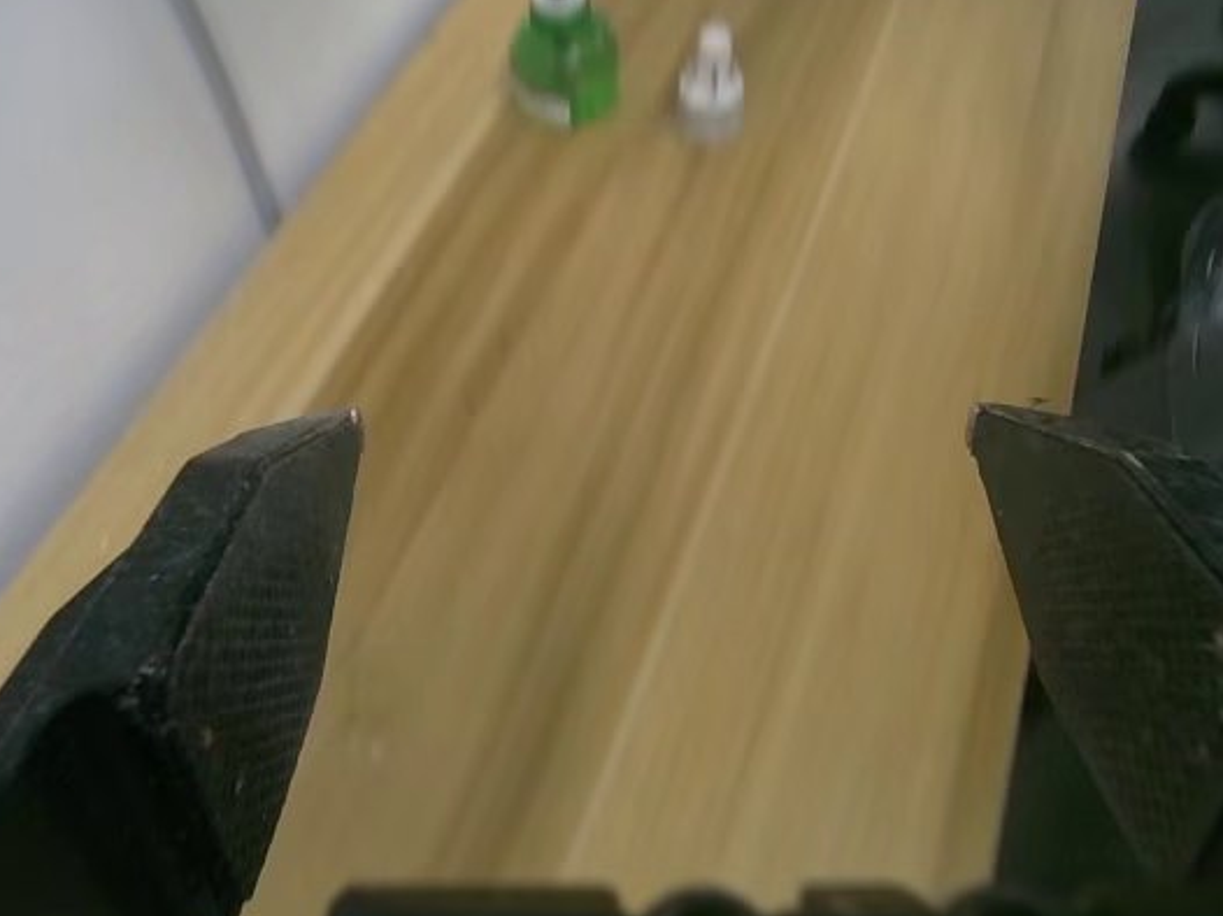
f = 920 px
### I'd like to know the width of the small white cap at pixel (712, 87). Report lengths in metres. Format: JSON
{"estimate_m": 0.024}

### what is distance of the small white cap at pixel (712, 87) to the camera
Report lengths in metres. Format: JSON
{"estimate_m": 0.351}

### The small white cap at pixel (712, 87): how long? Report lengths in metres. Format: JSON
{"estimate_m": 0.046}

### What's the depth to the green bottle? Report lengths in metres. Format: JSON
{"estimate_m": 0.349}

